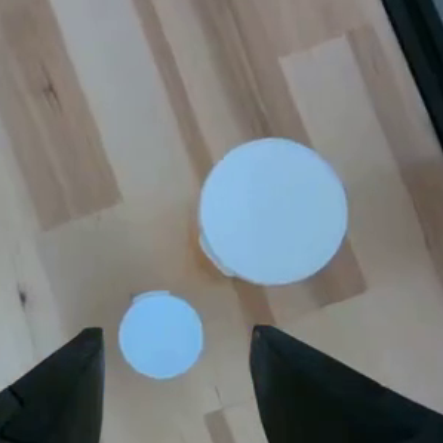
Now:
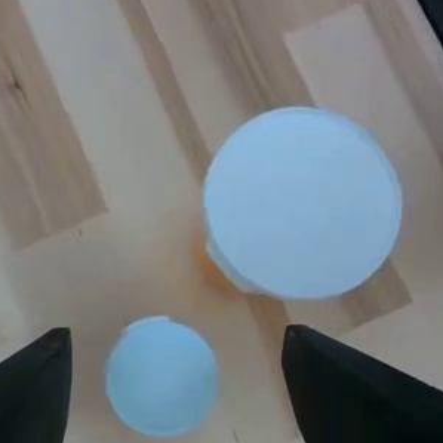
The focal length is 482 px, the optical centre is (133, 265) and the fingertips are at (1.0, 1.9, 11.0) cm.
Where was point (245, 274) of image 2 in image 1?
[227, 265]
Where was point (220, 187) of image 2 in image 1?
[212, 198]
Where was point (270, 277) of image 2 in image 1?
[247, 267]
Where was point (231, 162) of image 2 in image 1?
[222, 183]
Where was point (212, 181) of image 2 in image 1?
[209, 187]
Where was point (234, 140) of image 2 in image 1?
[226, 162]
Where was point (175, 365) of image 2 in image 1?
[171, 330]
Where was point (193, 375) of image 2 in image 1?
[185, 338]
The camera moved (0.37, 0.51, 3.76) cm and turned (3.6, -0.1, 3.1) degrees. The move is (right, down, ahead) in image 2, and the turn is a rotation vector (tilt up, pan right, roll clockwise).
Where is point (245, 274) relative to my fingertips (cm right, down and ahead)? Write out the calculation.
Same point in image 1: (227, 265)
Lens distortion: small
With the camera's turn undone = (227, 265) rotated by (-3.6, 0.1, -3.1) degrees = (229, 290)
Shift in x = 229 - 245 = -16 px
Pixels from centre = 229 - 133 = 96 px
Depth = (focal length * move right - pixels from centre * move ahead) / shift = (482 * 0.37 - 96 * 3.76) / (-16) = (178.34 - 360.96) / (-16) = -182.62 / (-16) = 11.4 cm
Right of the camera = (x - centre x) * depth / focal length = (245 - 133) * 11.4 / 482 = 2.6 cm
Down from the camera = (y - centre y) * depth / focal length = (274 - 265) * 11.4 / 482 = 0.2 cm
Offset = (right, down, depth) - fingertips = (2.6, 0.2, 11.4) - (1.0, 1.9, 11.0) = (1.6, -1.7, 0.4) cm
Is that point where the fingertips would close? maybe
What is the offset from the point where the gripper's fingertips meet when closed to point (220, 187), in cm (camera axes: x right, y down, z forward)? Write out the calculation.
Same point in image 1: (212, 198)
Lens distortion: small
With the camera's turn undone = (212, 198) rotated by (-3.6, 0.1, -3.1) degrees = (209, 224)
Shift in y = 224 - 187 = 37 px
Pixels from centre = 224 - 265 = -41 px
Depth = (focal length * move down - pixels from centre * move ahead) / shift = (482 * 0.51 - (-41) * 3.76) / 37 = (245.82 - (-154.16)) / 37 = 399.98 / 37 = 10.8 cm
Right of the camera = (x - centre x) * depth / focal length = (220 - 133) * 10.8 / 482 = 1.9 cm
Down from the camera = (y - centre y) * depth / focal length = (187 - 265) * 10.8 / 482 = -1.7 cm
Offset = (right, down, depth) - fingertips = (1.9, -1.7, 10.8) - (1.0, 1.9, 11.0) = (0.9, -3.6, -0.2) cm
Is that point where the fingertips would close? no
